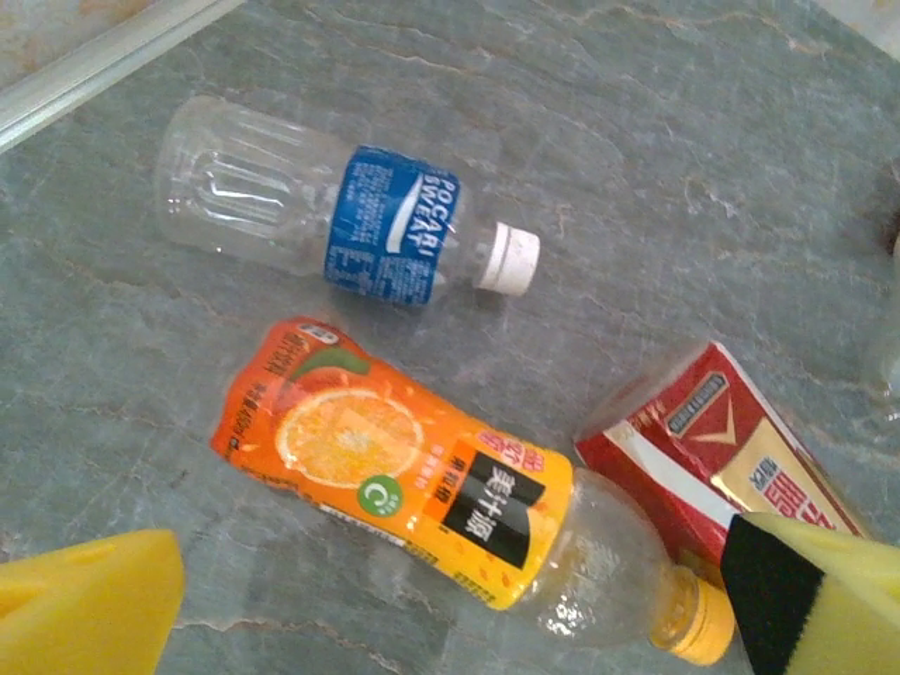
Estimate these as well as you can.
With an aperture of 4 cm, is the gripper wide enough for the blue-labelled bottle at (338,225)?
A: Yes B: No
B
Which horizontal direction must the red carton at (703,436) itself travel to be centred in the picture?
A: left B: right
A
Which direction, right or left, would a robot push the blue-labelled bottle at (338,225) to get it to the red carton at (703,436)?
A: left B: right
B
